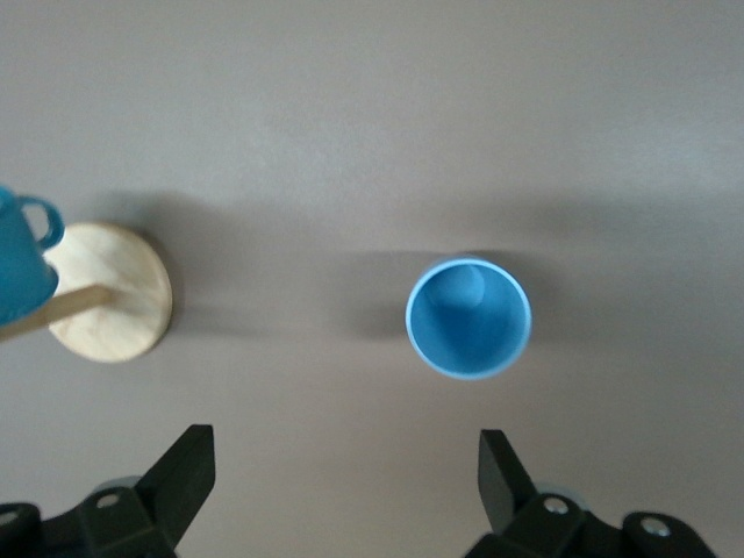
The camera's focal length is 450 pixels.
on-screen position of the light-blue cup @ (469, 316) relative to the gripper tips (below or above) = above
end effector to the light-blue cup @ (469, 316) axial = 8.8 in
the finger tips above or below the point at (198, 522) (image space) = above
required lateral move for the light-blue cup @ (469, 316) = right
